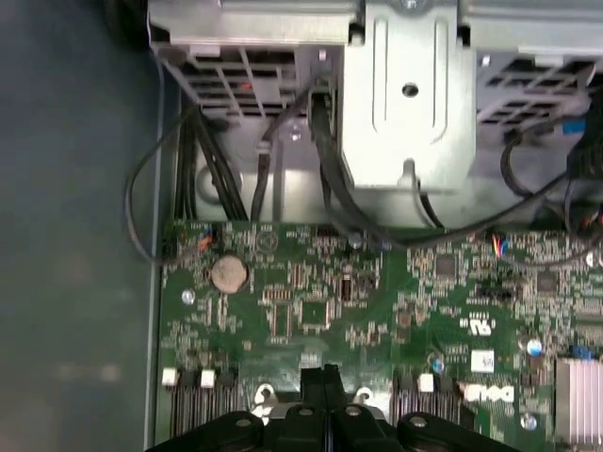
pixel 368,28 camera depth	5 in.
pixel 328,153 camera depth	6 in.
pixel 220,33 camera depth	5 in.
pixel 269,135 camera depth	9 in.
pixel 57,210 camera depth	5 in.
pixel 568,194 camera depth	8 in.
